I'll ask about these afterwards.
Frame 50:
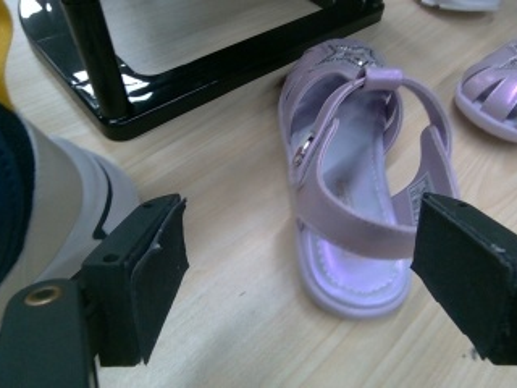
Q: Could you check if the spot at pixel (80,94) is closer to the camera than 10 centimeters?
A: no
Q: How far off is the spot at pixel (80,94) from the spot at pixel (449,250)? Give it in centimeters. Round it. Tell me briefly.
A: Best guess: 21 centimeters.
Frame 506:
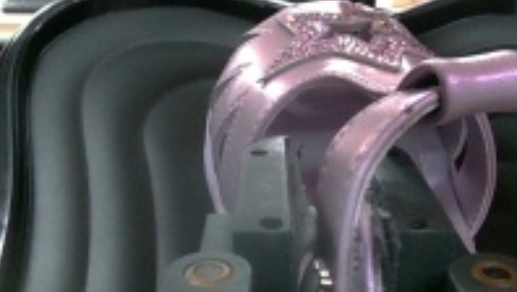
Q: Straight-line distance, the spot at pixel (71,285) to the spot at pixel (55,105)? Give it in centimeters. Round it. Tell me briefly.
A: Straight line: 7 centimeters.
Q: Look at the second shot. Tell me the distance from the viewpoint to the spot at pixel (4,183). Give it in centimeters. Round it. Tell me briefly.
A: 17 centimeters from the camera.
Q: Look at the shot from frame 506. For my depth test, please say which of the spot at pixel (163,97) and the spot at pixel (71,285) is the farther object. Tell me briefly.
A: The more distant is the spot at pixel (163,97).
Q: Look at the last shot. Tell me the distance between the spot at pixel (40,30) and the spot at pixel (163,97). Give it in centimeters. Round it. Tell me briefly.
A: 6 centimeters or so.
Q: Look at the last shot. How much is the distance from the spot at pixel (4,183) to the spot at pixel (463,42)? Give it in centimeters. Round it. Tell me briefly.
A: Roughly 20 centimeters in a straight line.
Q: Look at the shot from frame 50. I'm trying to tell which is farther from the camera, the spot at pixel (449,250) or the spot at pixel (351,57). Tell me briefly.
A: The farther one is the spot at pixel (351,57).
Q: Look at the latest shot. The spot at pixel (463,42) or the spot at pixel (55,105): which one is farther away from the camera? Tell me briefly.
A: I think the spot at pixel (463,42).
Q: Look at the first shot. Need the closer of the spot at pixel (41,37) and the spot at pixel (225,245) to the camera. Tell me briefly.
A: The spot at pixel (225,245), by the look of it.
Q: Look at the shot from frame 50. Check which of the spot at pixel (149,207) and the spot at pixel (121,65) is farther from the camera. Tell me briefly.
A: The more distant is the spot at pixel (121,65).
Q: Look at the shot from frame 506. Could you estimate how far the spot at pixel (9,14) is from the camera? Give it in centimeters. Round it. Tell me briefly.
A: About 135 centimeters from the camera.
